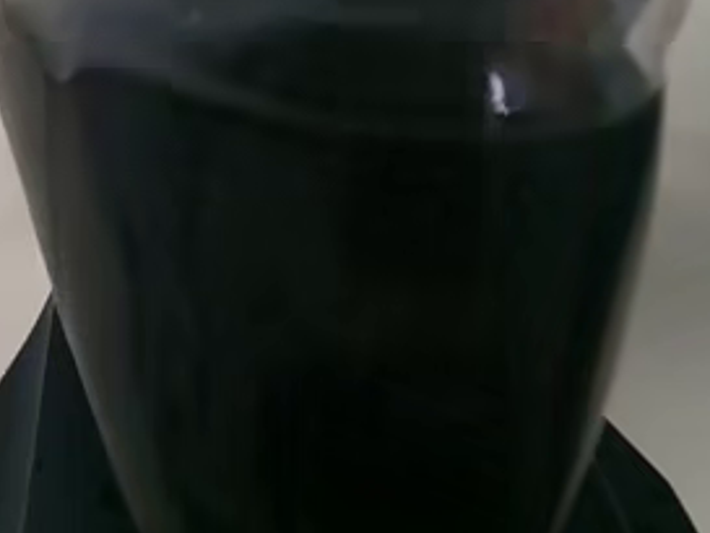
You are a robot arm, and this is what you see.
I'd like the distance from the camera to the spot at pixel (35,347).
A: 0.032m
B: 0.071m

B

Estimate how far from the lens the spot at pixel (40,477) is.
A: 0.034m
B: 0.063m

B

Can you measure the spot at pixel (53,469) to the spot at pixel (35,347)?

0.011m

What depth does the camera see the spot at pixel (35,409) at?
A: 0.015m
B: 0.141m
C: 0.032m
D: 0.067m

D

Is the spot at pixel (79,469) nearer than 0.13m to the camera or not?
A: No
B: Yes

B

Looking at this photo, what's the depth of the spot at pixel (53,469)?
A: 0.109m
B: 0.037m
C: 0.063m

C

